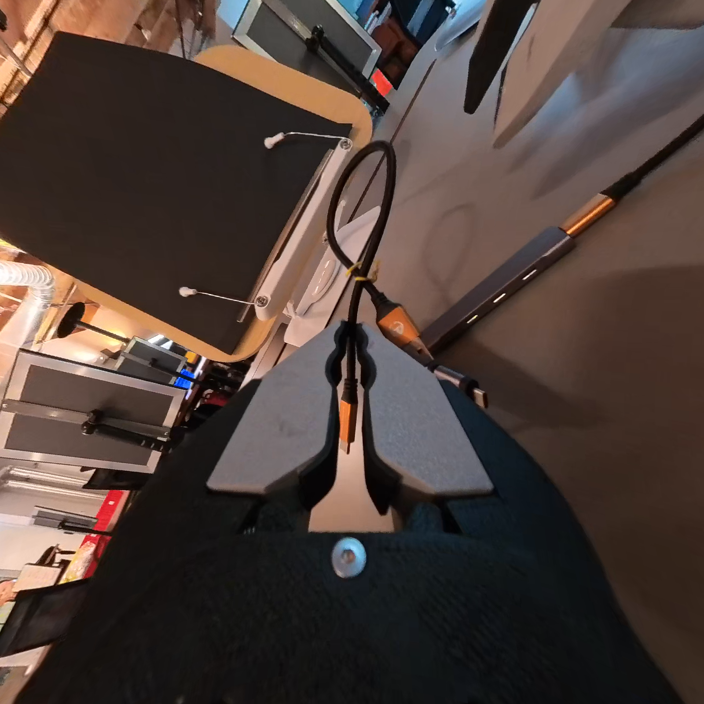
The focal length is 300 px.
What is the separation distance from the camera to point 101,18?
142.75 inches

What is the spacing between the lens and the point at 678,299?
0.108m

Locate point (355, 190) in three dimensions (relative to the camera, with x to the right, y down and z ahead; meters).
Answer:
(0.006, -0.319, 0.582)

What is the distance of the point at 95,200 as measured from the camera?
33.8 cm

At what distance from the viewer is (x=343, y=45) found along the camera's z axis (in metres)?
0.755

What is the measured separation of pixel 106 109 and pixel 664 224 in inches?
21.62

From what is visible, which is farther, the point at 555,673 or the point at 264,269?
the point at 264,269

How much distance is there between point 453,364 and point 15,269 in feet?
15.937

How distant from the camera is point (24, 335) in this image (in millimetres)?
4006

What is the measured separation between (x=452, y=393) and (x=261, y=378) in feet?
0.199

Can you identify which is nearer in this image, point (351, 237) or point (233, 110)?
point (233, 110)

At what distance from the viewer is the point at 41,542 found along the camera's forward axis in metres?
4.895

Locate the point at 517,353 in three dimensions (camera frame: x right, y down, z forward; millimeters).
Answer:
(84, 1, 150)

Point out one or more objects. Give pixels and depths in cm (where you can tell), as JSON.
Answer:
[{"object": "black braided cable", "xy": [391, 176]}, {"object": "orange plug", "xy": [588, 217], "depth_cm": 14.5}, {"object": "short grey-plugged cable", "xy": [465, 384]}, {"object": "grey hub", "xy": [499, 293], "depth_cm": 16.6}]

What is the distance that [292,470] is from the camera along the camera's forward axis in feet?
0.222

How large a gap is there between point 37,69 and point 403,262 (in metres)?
0.569

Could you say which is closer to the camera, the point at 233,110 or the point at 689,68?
the point at 689,68

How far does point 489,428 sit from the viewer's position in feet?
0.258
